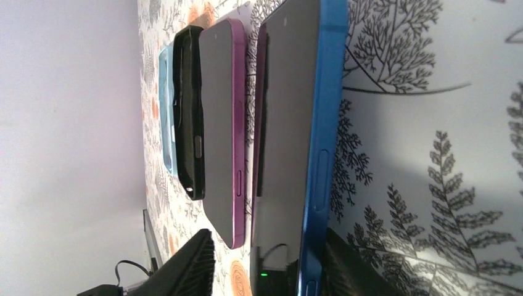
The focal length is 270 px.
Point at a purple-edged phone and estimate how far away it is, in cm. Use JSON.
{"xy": [224, 38], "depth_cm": 15.3}
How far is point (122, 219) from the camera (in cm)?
79.9
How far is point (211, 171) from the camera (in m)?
0.201
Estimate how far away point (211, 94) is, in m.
0.185
